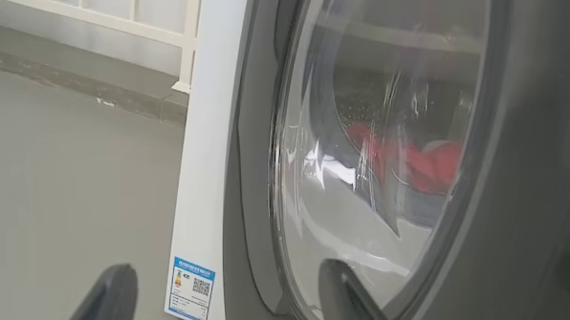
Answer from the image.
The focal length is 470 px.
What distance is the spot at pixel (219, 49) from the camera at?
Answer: The camera is 51.6 cm from the spot at pixel (219, 49).
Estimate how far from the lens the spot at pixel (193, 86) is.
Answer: Roughly 53.9 cm.
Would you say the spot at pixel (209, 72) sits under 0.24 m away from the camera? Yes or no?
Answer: No.
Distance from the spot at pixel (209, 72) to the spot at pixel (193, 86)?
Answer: About 2.8 cm, straight-line.
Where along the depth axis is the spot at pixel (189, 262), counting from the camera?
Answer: 60.9 cm from the camera.
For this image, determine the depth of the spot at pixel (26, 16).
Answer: Roughly 134.1 cm from the viewpoint.
